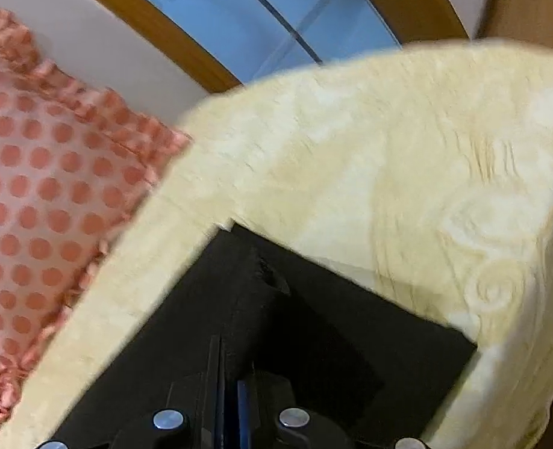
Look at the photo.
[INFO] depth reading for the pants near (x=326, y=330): 139 mm
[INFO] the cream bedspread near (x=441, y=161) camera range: 162 mm
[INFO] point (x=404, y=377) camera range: 112 mm
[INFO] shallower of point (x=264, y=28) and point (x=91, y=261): Point (x=91, y=261)
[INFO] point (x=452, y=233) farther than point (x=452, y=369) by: 33 mm
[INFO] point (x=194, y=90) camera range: 669 mm
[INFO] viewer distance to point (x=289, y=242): 202 mm
